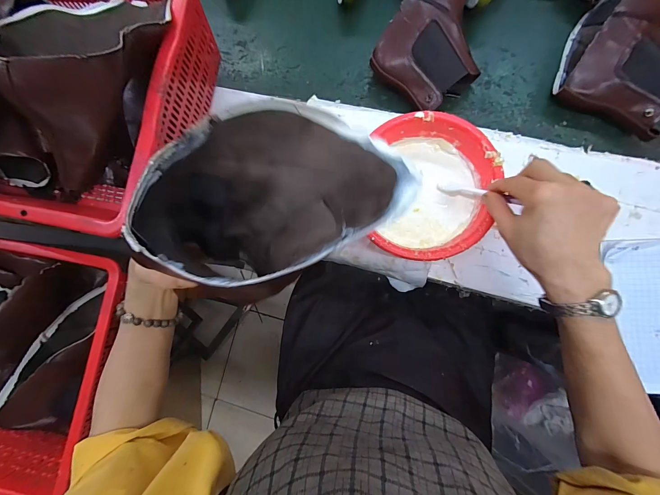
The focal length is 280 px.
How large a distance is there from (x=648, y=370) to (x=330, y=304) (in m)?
0.453

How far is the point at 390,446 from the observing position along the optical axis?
23.5cm

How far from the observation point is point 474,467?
22.7cm

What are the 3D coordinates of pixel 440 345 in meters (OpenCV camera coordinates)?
(0.175, 0.155, 0.440)

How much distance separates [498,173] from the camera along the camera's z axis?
35.3cm

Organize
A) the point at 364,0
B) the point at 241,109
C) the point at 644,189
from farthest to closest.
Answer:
1. the point at 364,0
2. the point at 644,189
3. the point at 241,109

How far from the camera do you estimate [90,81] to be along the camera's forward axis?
0.277m

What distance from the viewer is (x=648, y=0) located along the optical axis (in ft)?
1.232

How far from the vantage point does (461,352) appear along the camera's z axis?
1.460 ft

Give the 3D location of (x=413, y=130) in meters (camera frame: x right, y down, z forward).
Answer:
(0.114, -0.161, 0.381)

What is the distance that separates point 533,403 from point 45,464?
34.40 inches

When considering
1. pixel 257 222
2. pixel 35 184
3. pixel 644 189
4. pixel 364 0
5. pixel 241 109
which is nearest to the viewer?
pixel 241 109

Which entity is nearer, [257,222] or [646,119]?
[257,222]

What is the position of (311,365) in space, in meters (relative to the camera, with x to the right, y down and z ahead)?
(-0.030, 0.191, 0.450)

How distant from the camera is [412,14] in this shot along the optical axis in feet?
1.355

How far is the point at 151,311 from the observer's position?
1.005ft

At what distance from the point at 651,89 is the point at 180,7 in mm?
640

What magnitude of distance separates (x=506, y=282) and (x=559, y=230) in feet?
0.582

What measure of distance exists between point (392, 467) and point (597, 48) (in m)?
0.584

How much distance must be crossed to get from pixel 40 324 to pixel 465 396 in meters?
0.672

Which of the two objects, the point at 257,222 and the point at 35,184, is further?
the point at 35,184

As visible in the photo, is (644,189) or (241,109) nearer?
(241,109)

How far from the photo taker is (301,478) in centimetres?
19.0
